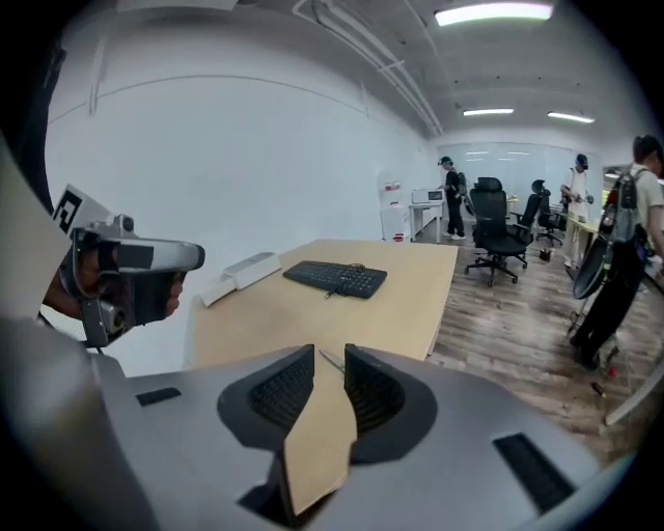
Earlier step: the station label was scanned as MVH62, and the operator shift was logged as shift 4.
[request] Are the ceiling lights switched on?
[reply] Yes, the ceiling lights are switched on.
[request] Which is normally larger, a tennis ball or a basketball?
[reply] A basketball
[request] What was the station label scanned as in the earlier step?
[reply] MVH62
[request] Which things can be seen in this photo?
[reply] The view includes a gripper, a table, a black keyboard, white box-like objects, office chairs, several people and ceiling lights.
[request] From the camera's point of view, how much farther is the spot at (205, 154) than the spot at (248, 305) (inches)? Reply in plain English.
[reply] About 3.2 inches further away.
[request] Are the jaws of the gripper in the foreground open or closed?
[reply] The jaws of the gripper are open.
